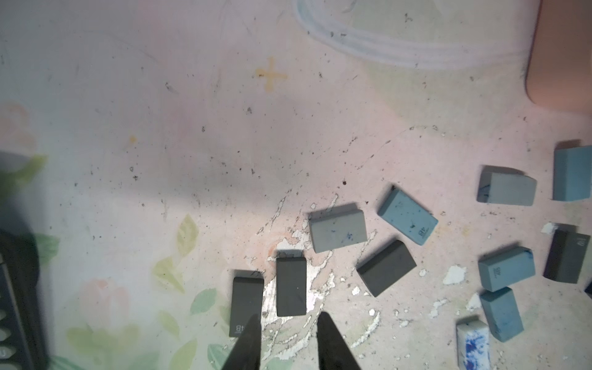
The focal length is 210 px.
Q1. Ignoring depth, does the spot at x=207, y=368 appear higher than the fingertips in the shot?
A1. no

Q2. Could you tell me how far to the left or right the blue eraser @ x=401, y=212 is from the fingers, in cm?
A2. right 9.2 cm

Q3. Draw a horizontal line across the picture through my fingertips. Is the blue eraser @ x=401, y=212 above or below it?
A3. above

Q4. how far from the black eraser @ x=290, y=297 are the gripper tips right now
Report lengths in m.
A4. 0.077 m

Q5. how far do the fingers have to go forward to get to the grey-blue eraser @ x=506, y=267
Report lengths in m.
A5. 0.076 m

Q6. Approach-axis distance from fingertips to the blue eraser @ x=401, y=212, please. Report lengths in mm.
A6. 83 mm

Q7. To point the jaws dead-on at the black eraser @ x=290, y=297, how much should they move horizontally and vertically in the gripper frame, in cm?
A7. right 0.1 cm and down 5.5 cm

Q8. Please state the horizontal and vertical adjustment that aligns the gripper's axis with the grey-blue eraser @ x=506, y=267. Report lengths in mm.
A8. right 194 mm and down 46 mm

